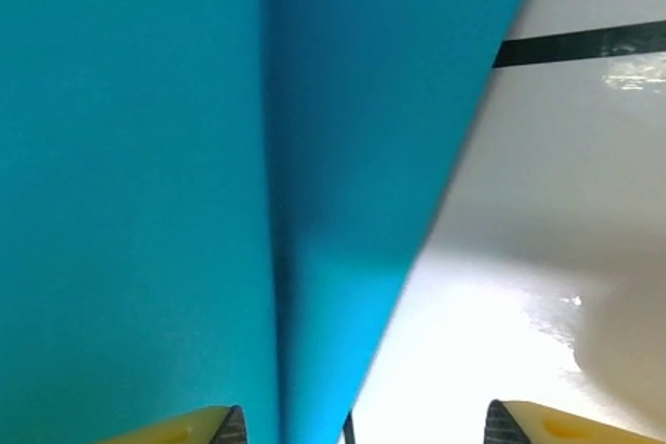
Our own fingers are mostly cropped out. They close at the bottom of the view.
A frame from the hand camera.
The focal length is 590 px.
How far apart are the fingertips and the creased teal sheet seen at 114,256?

~49 millimeters

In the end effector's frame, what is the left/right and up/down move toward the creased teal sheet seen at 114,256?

41 millimeters left; 25 millimeters up

